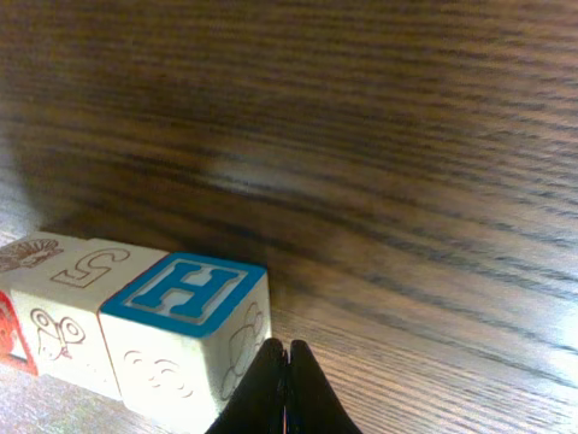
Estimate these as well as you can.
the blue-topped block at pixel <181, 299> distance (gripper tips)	2.8cm
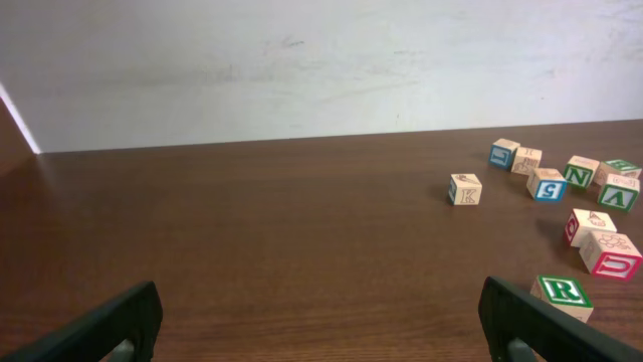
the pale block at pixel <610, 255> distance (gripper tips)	32.7cm
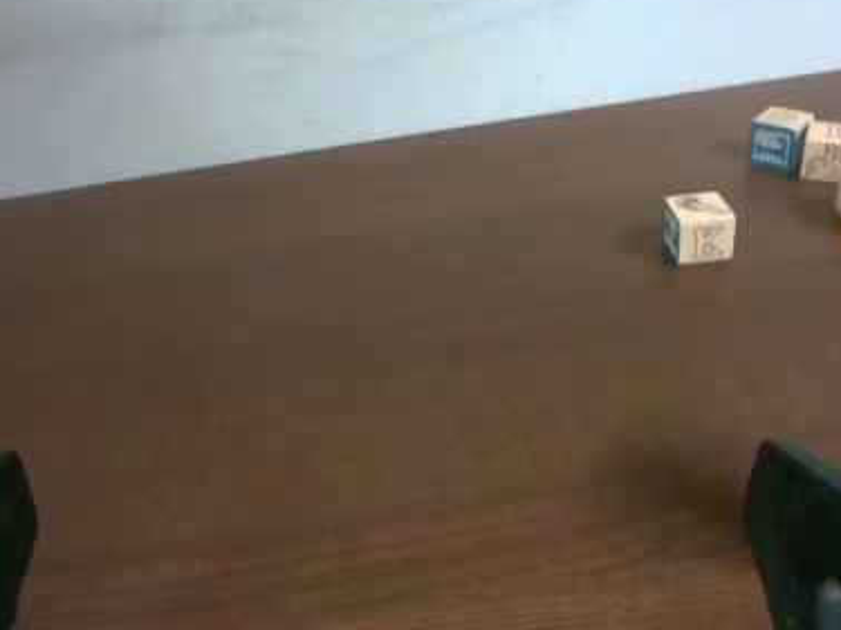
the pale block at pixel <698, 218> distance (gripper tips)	35.0cm
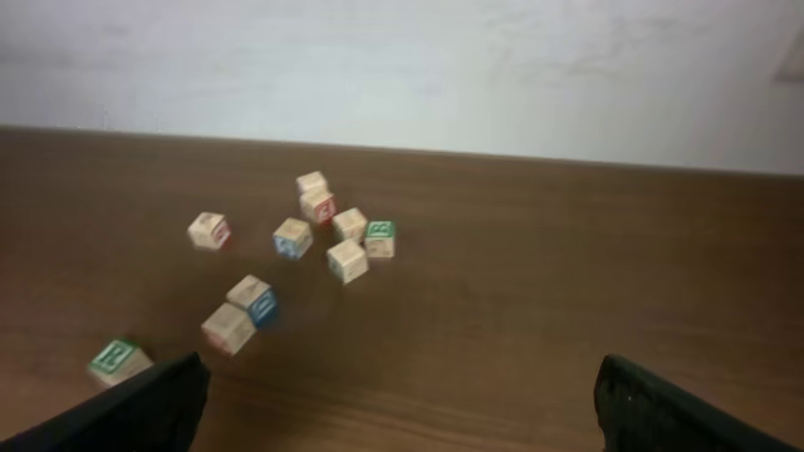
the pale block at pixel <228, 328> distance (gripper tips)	31.6cm
